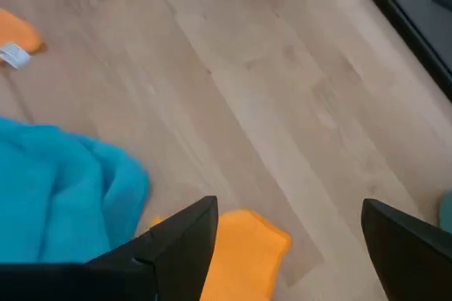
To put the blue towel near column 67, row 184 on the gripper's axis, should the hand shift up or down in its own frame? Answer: Down
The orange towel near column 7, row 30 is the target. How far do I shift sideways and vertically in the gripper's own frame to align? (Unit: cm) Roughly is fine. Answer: 28 cm left and 8 cm up
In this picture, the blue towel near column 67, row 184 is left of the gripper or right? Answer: Left
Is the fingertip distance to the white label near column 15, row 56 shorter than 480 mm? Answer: Yes
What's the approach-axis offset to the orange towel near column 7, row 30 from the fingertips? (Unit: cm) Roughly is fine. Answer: Approximately 23 cm
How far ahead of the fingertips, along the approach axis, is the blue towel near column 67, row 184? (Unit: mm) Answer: Approximately 130 mm
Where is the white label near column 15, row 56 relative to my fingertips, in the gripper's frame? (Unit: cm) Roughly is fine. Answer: 27 cm left, 5 cm up and 21 cm forward
